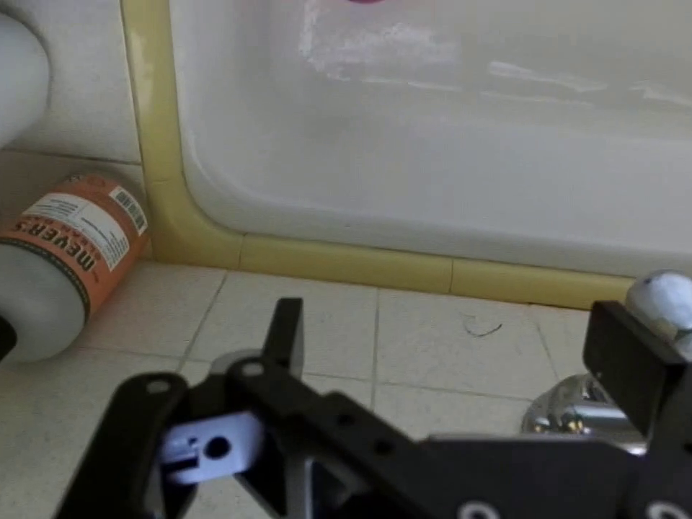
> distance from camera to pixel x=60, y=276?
0.264 metres
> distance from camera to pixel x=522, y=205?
0.400 metres
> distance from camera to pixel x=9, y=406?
0.264 metres
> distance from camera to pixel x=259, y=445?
0.116 metres
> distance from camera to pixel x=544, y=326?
0.358 metres
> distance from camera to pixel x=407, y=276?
0.381 metres
